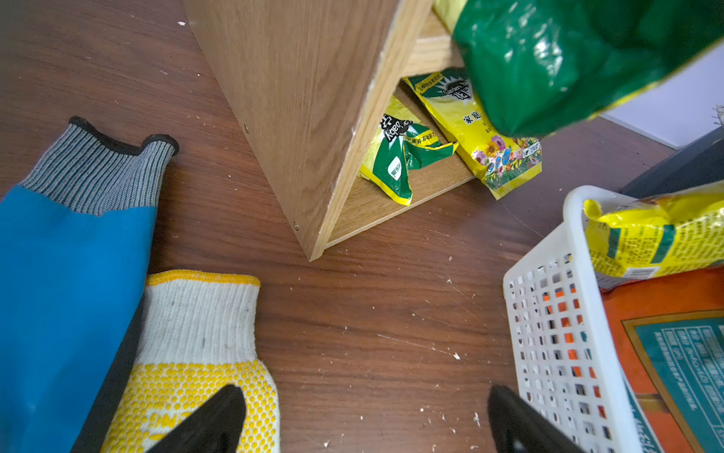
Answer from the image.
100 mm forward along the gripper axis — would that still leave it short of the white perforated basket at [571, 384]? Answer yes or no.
No
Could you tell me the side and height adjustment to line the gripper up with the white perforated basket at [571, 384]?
147 mm right and 76 mm down should do it.
